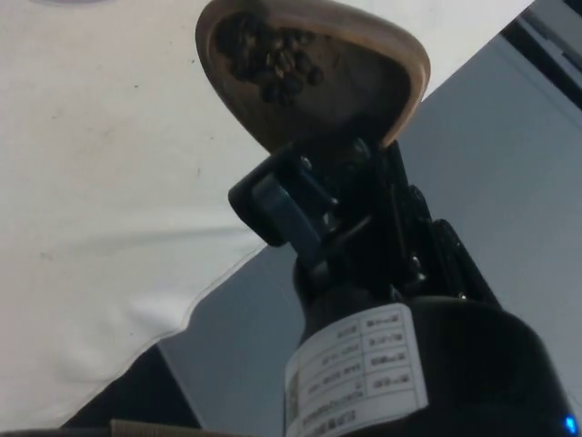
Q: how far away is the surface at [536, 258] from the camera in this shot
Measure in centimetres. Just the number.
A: 122.5
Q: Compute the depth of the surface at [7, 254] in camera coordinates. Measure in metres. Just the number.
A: 0.500
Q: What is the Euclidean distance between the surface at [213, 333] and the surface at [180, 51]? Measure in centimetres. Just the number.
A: 93.5
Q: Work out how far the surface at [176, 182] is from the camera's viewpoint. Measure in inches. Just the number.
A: 22.2
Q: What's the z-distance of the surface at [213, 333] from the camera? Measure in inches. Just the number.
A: 50.2
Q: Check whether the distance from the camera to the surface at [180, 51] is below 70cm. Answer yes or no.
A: Yes.
